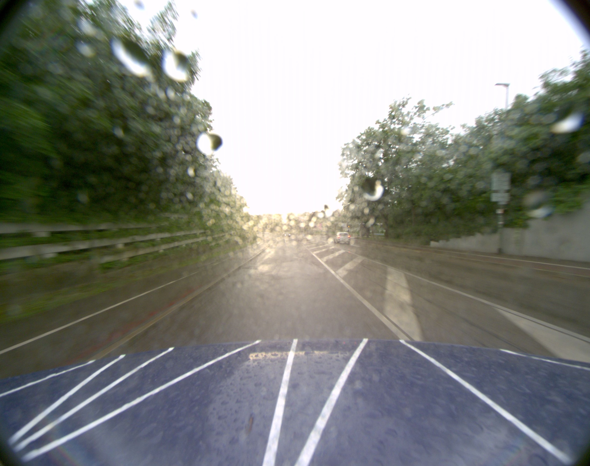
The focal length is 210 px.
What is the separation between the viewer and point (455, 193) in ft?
41.5

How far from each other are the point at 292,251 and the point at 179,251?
898 centimetres

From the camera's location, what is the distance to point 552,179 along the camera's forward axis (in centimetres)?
1045

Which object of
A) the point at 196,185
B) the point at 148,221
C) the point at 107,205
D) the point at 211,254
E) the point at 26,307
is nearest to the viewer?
the point at 26,307

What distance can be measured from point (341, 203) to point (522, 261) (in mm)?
22855

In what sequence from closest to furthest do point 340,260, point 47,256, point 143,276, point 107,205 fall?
point 47,256 < point 143,276 < point 107,205 < point 340,260

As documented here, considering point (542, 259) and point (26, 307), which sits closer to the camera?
point (26, 307)

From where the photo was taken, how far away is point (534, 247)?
912 centimetres

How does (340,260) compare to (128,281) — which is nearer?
(128,281)

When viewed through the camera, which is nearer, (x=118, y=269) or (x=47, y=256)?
(x=47, y=256)

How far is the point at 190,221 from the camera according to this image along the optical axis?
46.8 ft

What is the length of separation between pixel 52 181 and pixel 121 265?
3.37 m

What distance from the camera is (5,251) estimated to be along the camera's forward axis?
4.83 meters

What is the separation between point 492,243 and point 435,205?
14.3ft

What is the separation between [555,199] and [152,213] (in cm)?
1785

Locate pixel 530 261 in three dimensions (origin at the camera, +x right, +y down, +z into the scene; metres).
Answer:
(10.40, 1.15, 9.18)

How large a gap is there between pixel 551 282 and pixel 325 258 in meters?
9.03

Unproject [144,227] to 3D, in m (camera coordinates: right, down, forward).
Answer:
(-7.14, -0.35, 9.78)

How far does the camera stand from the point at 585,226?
7.50 meters

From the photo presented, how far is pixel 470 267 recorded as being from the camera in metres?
8.88

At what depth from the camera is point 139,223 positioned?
9359 mm

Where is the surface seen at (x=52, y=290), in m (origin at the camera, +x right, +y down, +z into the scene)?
(-6.53, 1.48, 5.56)

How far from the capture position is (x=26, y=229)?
5.19 metres
